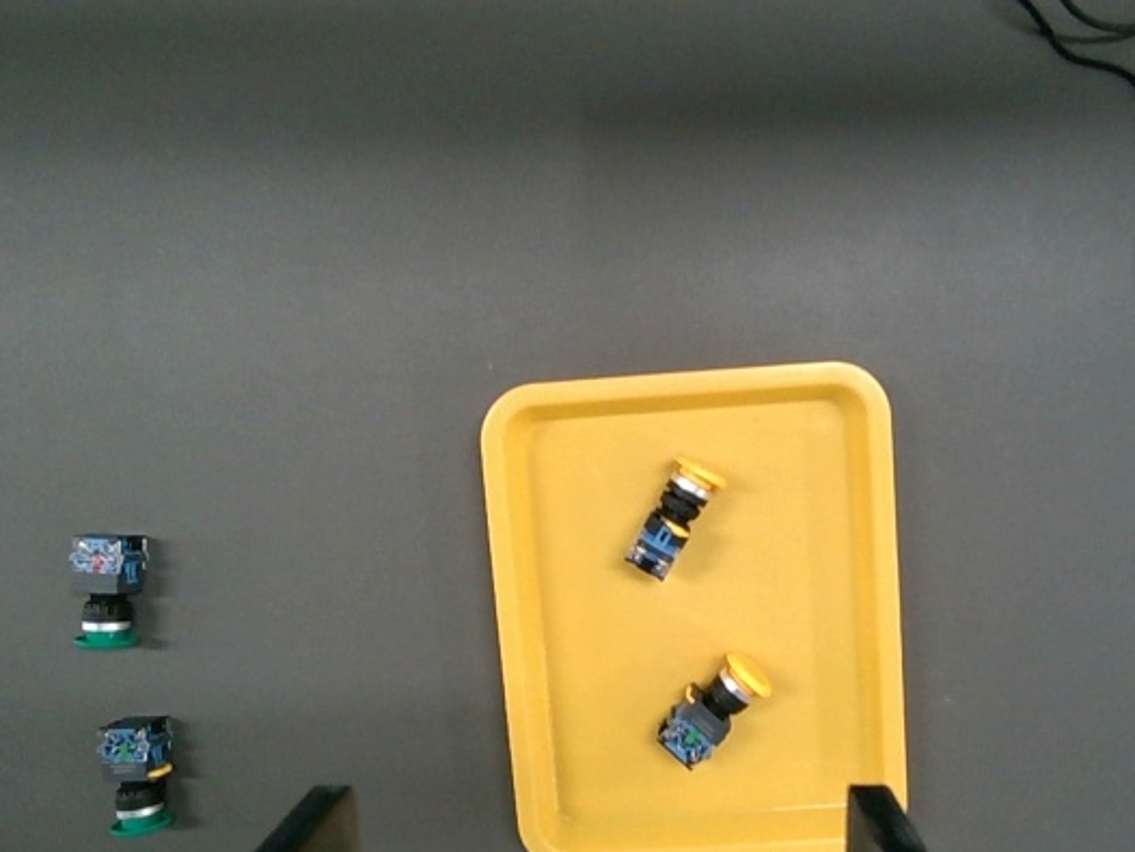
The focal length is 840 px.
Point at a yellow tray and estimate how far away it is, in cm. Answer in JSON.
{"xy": [786, 572], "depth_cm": 57.4}
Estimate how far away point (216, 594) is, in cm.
59.3
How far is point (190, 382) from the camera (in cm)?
57.8
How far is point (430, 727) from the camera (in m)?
0.597
